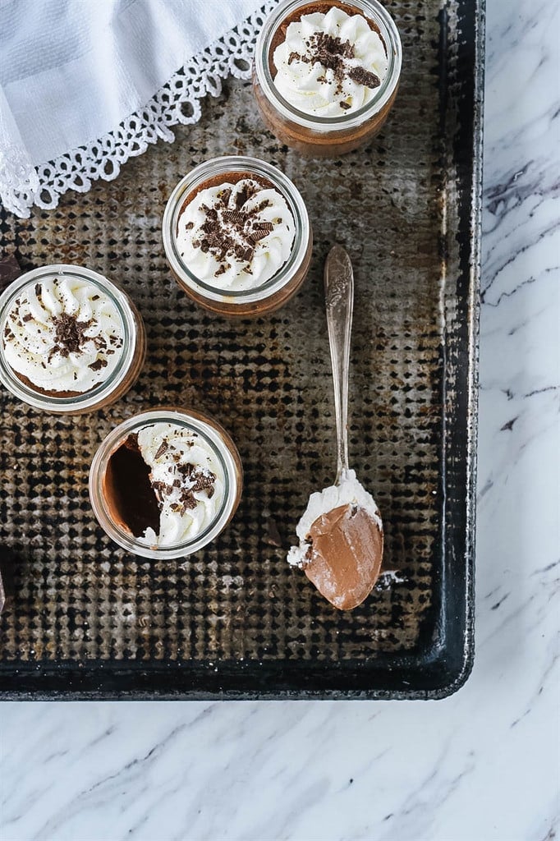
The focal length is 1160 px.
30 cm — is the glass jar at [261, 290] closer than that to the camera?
No
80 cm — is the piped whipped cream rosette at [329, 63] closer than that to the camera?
Yes
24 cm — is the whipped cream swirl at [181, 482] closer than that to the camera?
No
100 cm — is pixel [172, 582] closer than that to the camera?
Yes
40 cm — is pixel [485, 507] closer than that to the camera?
No
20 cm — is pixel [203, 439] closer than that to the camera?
No
